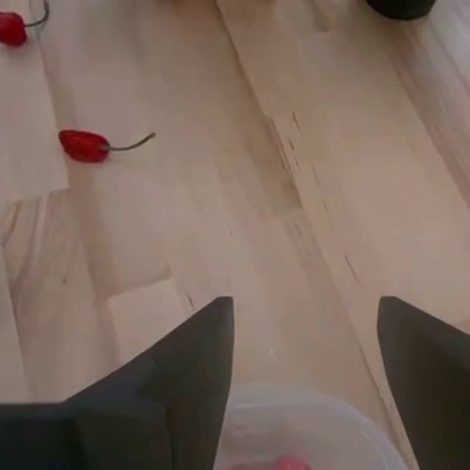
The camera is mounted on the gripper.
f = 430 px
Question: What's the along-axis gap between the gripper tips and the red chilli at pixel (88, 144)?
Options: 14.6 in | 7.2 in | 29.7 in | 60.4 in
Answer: 7.2 in

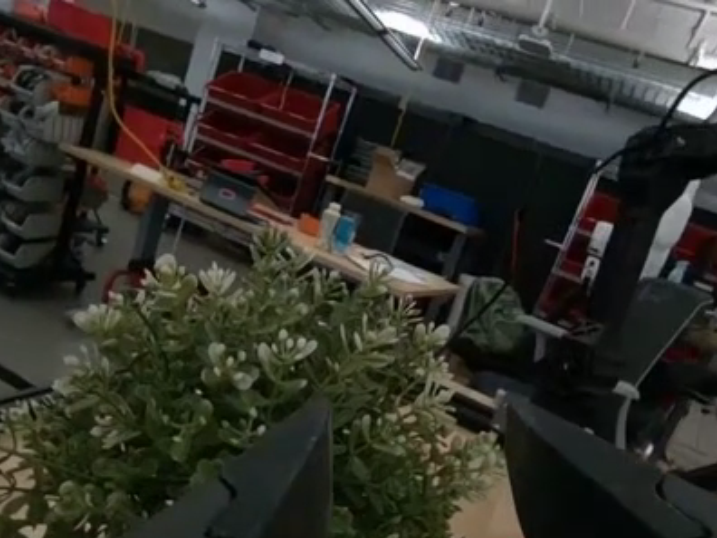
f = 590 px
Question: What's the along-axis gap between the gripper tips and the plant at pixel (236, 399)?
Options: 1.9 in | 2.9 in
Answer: 2.9 in

